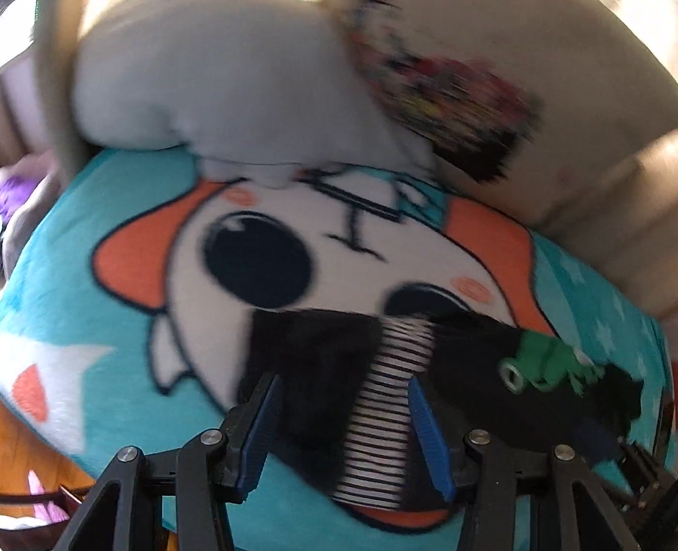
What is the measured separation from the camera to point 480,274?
0.288 meters

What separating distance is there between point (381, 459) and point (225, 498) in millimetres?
133

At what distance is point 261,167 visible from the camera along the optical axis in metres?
0.284

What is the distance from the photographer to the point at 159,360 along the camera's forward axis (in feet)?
0.612

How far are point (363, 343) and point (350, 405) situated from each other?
3.9cm

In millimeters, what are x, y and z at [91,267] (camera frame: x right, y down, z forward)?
(-226, -13, 204)

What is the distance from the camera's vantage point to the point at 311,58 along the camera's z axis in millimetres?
208

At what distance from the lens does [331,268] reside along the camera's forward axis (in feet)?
0.846

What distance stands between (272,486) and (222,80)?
1.040ft

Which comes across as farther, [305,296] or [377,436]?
[305,296]

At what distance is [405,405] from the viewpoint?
0.186 m

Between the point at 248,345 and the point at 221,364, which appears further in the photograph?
the point at 221,364

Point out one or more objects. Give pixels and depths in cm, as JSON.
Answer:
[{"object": "cartoon blanket", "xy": [106, 275], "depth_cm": 20.5}]

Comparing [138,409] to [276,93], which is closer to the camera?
[138,409]

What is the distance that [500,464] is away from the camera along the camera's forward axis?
5.7 cm

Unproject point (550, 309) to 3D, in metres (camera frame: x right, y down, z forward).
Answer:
(0.255, 0.036, 0.293)

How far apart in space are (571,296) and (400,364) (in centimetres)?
30.6

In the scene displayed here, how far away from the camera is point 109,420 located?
0.506ft
